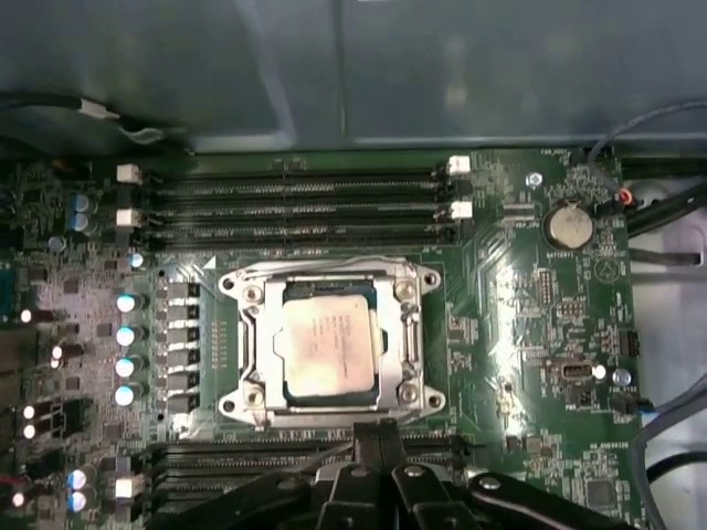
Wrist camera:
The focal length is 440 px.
> Camera distance of the silvery cpu cover seen at x=411, y=332 in millimetres? Just the number.
197
> dist the silvery cpu cover seen at x=411, y=332 to the surface at x=234, y=88 in millimetres? Just the number.
123
> Estimate, in the real 3D scene, the distance from the coin battery seen at x=569, y=224 to the surface at x=695, y=154. Report lengths in millimetres. Just the number.
88
> How far off is the surface at x=695, y=154 from whoever took this picture in millimetres? Just the number.
224
